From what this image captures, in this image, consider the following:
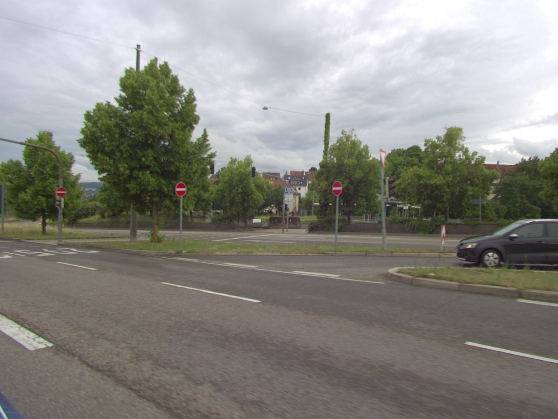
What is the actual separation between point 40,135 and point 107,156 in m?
18.0

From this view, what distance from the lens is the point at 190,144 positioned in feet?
66.0

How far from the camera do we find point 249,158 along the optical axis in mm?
46418

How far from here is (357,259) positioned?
13913 mm

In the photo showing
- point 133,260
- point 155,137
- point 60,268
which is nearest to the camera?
point 60,268

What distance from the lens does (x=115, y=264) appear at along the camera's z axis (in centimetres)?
1296

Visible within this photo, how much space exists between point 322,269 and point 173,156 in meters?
12.0

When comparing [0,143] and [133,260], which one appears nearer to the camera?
[133,260]

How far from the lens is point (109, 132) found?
18357 millimetres

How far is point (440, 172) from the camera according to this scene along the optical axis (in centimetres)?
3071

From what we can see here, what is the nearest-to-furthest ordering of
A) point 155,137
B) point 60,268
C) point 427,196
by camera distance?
1. point 60,268
2. point 155,137
3. point 427,196

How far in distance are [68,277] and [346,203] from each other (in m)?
30.3

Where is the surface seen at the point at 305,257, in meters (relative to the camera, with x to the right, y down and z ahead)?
(1.05, 1.82, 15.06)

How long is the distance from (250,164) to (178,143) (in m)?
27.0

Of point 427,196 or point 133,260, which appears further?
point 427,196

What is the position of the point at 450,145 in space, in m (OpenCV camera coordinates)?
(13.90, -4.98, 30.21)

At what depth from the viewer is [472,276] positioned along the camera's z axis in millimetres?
8362

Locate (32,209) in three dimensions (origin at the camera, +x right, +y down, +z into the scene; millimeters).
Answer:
(-19017, 1, 30454)

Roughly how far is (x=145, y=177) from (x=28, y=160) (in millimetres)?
19236

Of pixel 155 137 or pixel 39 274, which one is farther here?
pixel 155 137

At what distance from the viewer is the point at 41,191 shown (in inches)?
1214

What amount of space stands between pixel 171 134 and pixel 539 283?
17.5 metres

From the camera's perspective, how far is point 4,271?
11.3 meters
